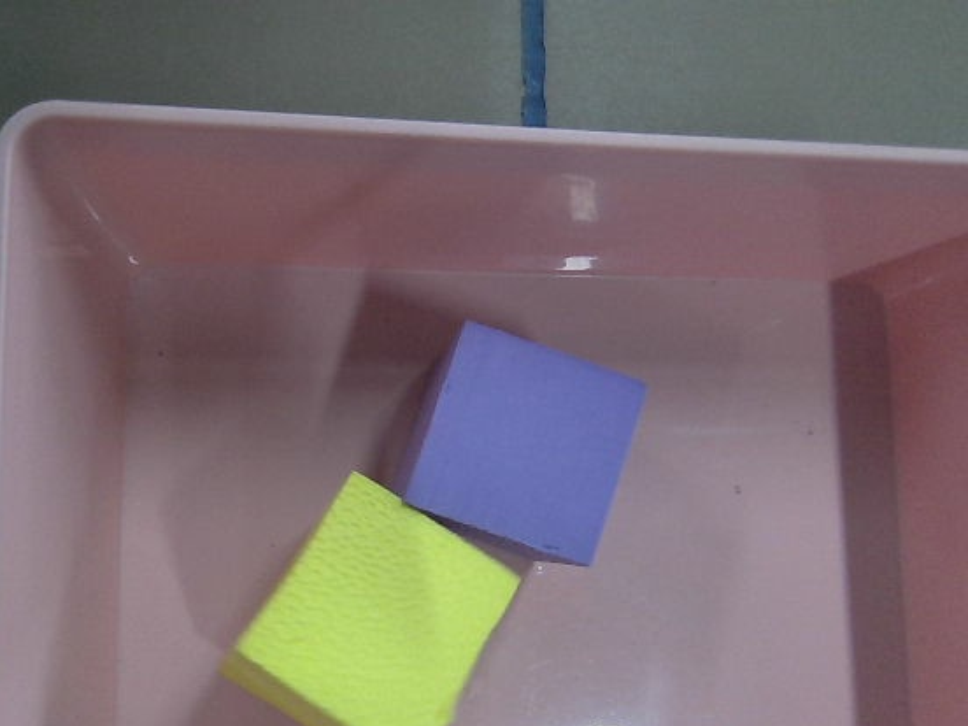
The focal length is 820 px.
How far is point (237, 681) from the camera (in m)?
0.29
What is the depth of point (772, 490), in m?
0.32
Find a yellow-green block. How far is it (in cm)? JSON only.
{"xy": [365, 644], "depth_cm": 23.6}
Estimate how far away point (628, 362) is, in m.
0.32
